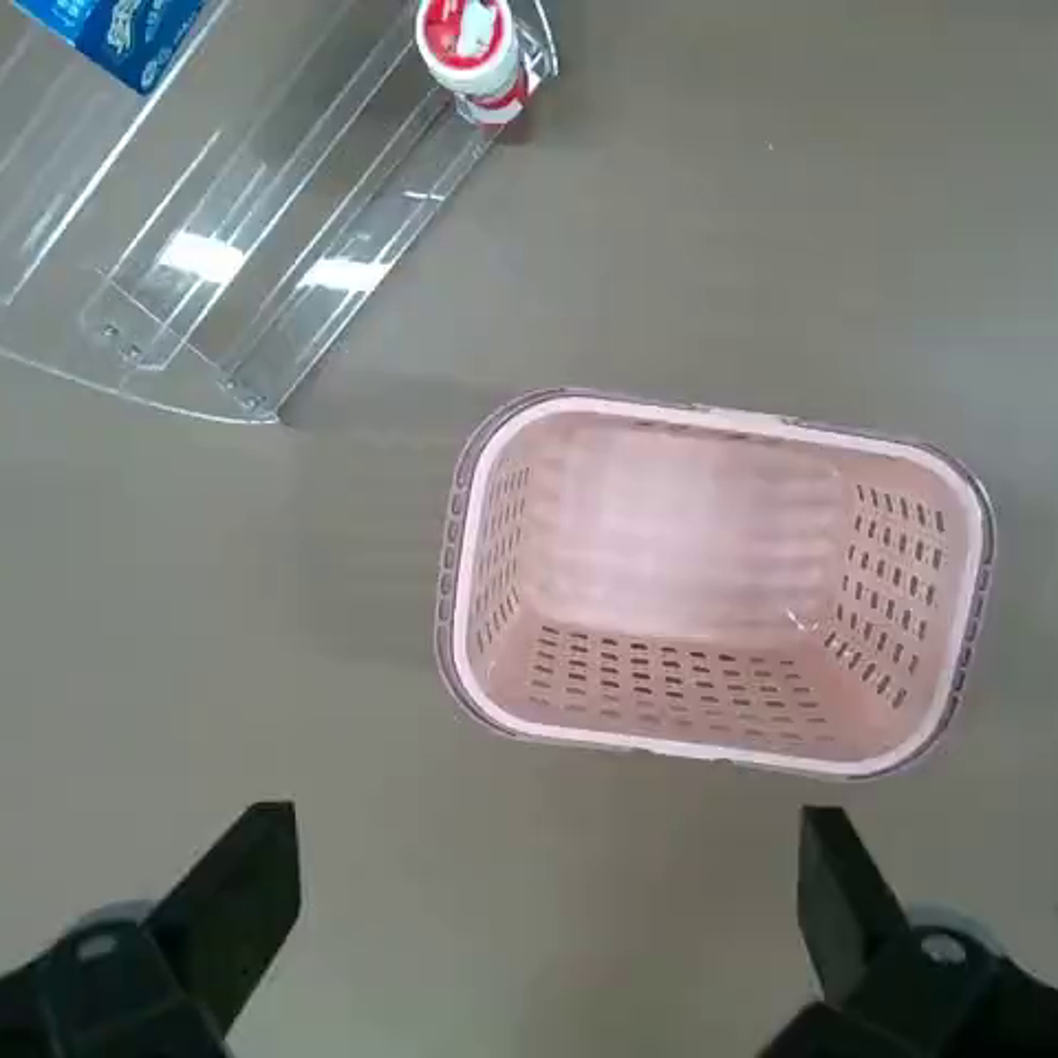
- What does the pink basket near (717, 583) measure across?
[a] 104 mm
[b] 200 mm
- [b] 200 mm
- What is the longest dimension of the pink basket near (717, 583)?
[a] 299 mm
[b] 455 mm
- [a] 299 mm
